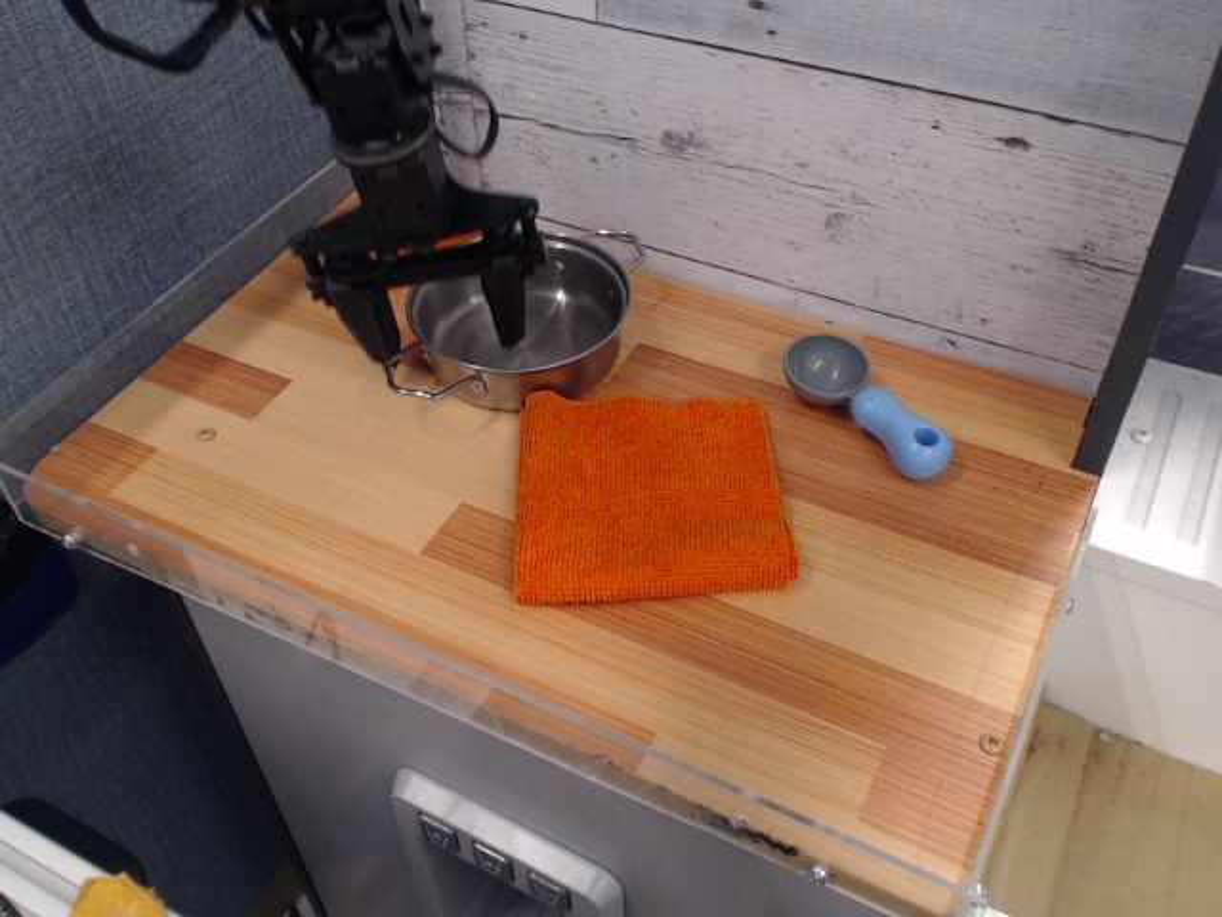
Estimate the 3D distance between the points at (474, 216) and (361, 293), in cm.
5.7
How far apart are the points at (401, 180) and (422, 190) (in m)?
0.009
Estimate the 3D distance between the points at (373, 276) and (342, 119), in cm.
7.9
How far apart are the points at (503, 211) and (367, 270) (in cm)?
6.4
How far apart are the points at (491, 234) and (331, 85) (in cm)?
9.4
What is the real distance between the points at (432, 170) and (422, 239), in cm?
2.8
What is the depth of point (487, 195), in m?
0.478
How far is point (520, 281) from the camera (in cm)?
48.3
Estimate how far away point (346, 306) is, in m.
0.484
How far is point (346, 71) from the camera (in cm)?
40.6
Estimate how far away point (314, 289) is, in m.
0.488
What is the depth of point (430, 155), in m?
0.453
